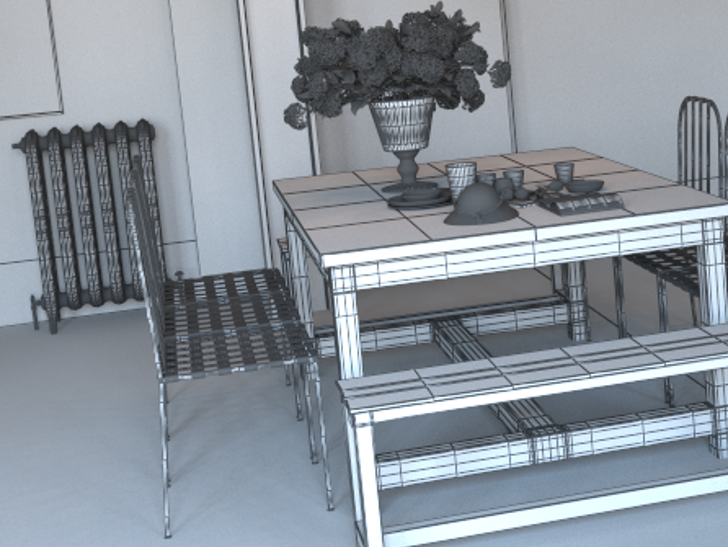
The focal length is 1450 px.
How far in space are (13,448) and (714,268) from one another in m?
2.61

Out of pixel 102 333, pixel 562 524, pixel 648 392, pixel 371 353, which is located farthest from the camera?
pixel 102 333

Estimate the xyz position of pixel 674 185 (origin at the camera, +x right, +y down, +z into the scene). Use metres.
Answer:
(1.01, -0.28, 4.64)

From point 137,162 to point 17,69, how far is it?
2.34m

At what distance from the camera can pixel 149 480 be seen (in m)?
4.85

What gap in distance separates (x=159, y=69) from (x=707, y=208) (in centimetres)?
388

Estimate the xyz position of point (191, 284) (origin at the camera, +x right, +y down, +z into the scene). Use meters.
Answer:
(-0.64, 0.04, 5.58)

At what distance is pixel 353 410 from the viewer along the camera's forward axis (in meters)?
3.67

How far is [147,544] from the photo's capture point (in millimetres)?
4289

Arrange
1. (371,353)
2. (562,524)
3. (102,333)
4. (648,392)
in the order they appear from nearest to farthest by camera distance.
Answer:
1. (562,524)
2. (648,392)
3. (371,353)
4. (102,333)

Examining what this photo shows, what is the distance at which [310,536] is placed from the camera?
4.19 m

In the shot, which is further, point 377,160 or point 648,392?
point 377,160

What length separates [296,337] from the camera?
4.57 meters

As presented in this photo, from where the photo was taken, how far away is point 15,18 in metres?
7.25

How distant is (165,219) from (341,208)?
280cm

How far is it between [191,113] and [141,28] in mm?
506

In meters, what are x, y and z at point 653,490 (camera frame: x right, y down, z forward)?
(0.79, 0.60, 3.96)

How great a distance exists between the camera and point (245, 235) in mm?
7423

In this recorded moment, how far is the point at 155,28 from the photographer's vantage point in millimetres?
7350

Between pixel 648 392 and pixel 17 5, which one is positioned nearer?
pixel 648 392

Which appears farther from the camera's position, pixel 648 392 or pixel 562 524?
pixel 648 392

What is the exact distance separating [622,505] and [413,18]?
2022 millimetres

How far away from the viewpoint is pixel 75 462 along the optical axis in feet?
16.8
